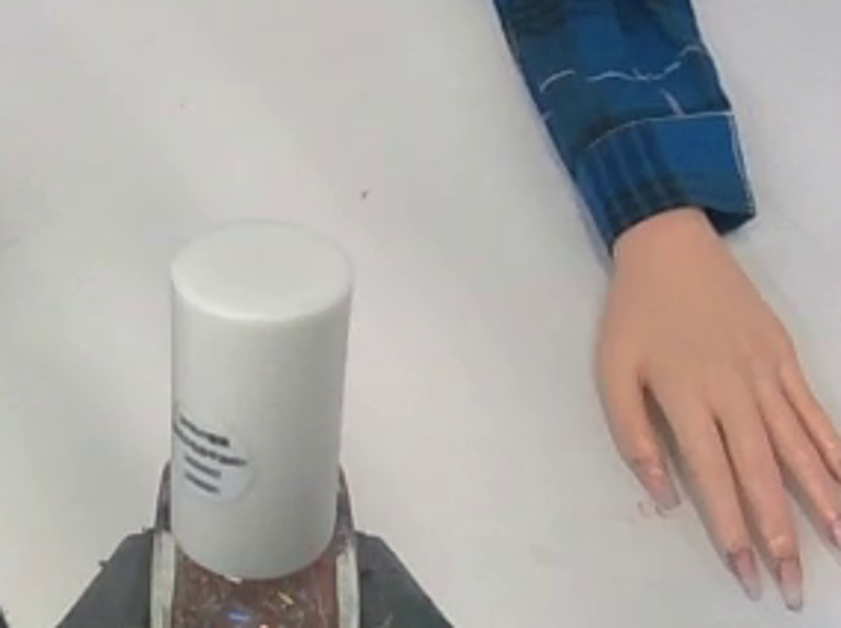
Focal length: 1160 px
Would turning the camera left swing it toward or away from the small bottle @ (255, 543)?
toward
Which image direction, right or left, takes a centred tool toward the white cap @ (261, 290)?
left
